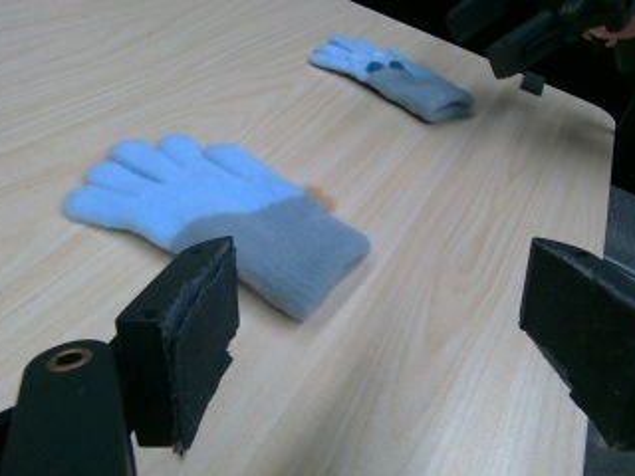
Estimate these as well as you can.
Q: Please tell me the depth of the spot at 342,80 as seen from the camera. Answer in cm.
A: Depth: 33.6 cm.
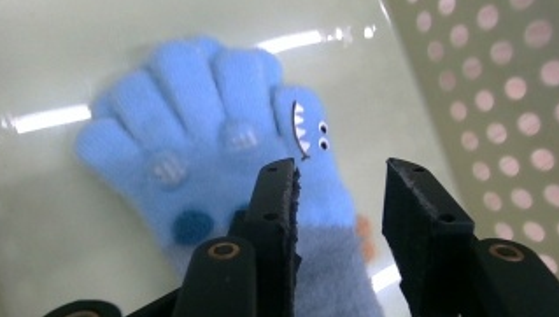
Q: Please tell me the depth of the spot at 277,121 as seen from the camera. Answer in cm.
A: Depth: 15.4 cm.
